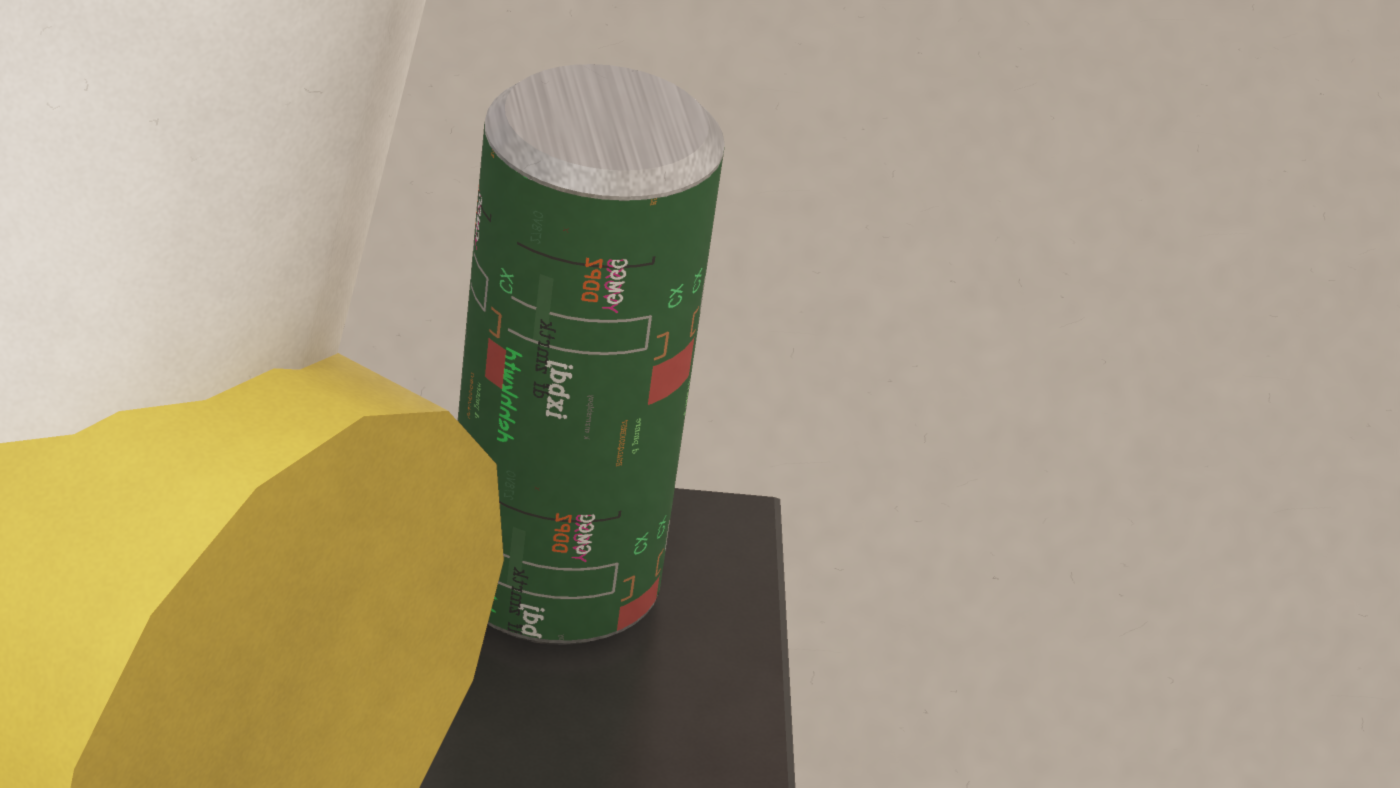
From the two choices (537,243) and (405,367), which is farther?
(405,367)

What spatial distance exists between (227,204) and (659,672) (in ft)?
1.054

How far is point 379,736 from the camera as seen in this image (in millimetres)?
454

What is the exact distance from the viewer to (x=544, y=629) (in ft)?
2.272

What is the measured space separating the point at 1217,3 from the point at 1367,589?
863mm

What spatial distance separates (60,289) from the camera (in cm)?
39.3

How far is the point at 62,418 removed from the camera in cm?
40.0

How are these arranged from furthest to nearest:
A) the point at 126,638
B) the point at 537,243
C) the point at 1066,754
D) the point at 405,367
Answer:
the point at 405,367
the point at 1066,754
the point at 537,243
the point at 126,638

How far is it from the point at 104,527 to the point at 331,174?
5.8 cm

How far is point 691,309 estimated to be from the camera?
656 millimetres

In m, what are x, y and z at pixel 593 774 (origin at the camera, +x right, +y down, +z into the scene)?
(-0.024, 0.087, 0.666)

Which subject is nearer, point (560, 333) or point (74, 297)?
point (74, 297)

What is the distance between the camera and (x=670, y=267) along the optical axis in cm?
64.0

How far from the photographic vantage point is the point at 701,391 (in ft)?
7.009

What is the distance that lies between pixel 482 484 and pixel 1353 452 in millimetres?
1803

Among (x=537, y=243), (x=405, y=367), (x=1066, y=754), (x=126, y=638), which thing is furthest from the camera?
(x=405, y=367)

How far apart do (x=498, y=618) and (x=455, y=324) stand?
1.483 metres

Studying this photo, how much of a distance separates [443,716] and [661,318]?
0.633 ft

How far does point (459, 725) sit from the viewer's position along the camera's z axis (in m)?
0.674

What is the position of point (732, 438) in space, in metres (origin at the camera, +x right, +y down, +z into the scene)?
(0.023, 0.032, 2.094)

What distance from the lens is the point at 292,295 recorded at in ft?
1.347

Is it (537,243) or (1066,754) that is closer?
(537,243)

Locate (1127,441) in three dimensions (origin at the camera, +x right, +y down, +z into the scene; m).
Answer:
(0.315, 0.035, 2.150)
